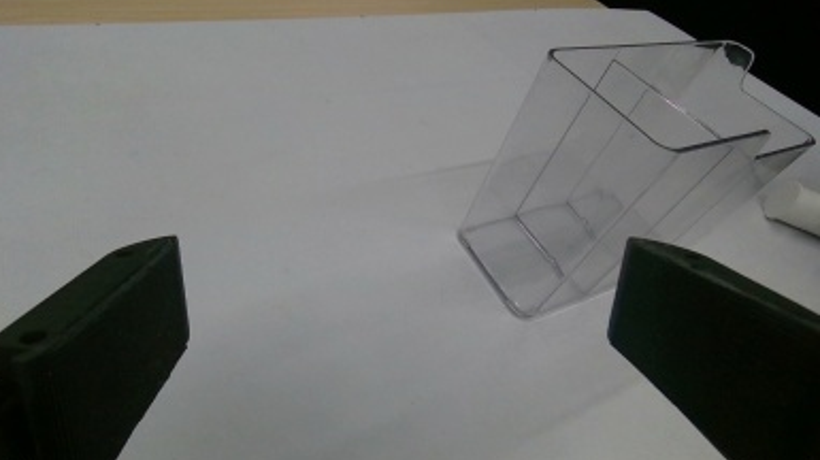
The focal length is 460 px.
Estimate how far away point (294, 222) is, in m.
0.23
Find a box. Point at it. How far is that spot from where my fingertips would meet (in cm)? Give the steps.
Where the fingertips would meet: pixel (407, 282), depth ≈ 11.4 cm
Box: pixel (618, 188), depth ≈ 16.1 cm
Forward = object depth − fingertip depth = 16.1 − 11.4 = 4.7 cm
Right of the fingertips ≈ 7.8 cm
Down from the fingertips ≈ -3.0 cm
Straight-line distance = √(forward² + right² + down²) = √(4.7² + 7.8² + (-3.0)²) = 9.6 cm
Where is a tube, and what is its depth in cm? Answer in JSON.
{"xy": [795, 205], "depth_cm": 29.7}
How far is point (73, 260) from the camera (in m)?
0.19
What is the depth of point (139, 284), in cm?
7.8
